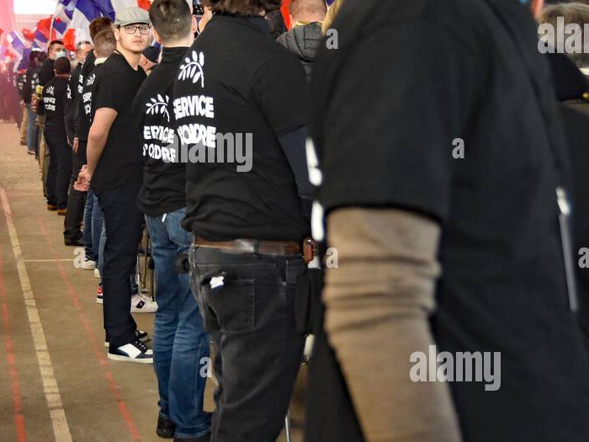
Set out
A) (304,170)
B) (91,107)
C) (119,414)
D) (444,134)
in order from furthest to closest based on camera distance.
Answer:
(91,107) → (119,414) → (304,170) → (444,134)

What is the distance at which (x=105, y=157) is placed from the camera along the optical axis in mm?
5739

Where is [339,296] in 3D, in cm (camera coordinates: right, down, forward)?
(5, 8, 103)

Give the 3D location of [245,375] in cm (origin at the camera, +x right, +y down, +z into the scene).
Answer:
(-15, 48, 300)

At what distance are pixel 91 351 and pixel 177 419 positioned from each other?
1912mm

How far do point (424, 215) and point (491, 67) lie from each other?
0.19 meters

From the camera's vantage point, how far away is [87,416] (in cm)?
510

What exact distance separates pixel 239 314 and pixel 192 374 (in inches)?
56.2

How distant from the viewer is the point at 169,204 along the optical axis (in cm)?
443

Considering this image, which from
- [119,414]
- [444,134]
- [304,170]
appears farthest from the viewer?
[119,414]

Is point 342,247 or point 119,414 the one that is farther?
point 119,414

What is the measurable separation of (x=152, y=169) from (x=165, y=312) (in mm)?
734

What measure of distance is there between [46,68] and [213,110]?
34.3 feet

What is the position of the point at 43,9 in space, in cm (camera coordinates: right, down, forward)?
(-1225, -1032, 4614)

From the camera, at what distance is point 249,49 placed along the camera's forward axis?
3.03 m

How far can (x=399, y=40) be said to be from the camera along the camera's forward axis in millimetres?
1030

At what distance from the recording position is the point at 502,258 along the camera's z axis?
1.08 m

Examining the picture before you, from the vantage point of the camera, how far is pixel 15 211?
12243 millimetres

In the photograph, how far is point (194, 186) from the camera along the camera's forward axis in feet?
10.5

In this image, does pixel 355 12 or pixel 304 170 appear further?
pixel 304 170

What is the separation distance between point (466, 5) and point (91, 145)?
4.88m

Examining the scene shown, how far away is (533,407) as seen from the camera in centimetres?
113

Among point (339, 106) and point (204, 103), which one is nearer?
point (339, 106)
